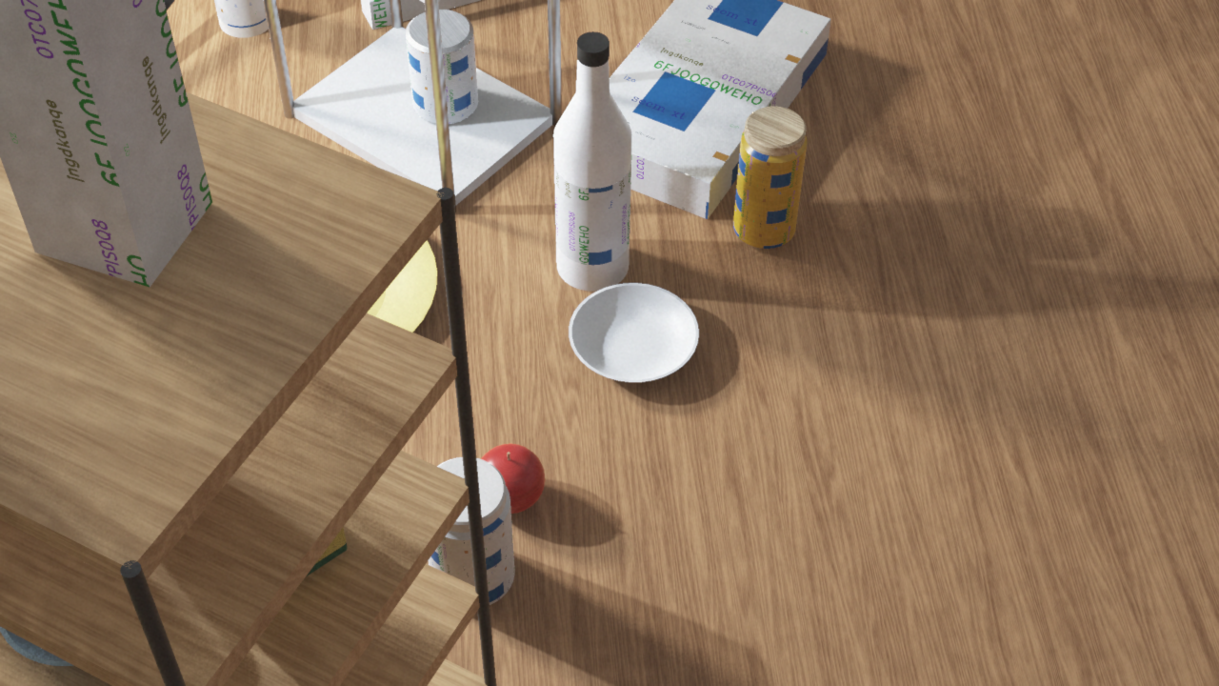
Q: What is the distance between the camera and the bottle at <592, 176>? A rough figure will do. Reply in plain English.
A: The camera sees the bottle at <592, 176> at a depth of 1.6 m.
Q: Who is nearer to the camera, the box at <709, 90> or point <387, 384>? Reply in plain English.
A: Of the box at <709, 90> and point <387, 384>, the lower depth value goes to point <387, 384>.
Q: Please tell me the depth of point <963, 516> as seen from the camera. A rough figure will do. Reply in plain English.
A: In this image, the depth of point <963, 516> is roughly 1.6 m.
Q: At what distance from the camera does the can at <454, 66> appear? A rough figure will do. Reply in plain English.
A: The distance from the camera to the can at <454, 66> is 1.8 m.
Q: So how far away from us is the jar at <769, 177> in this picture? A rough figure will do. Reply in plain English.
A: The range from the camera to the jar at <769, 177> is 1.7 m.
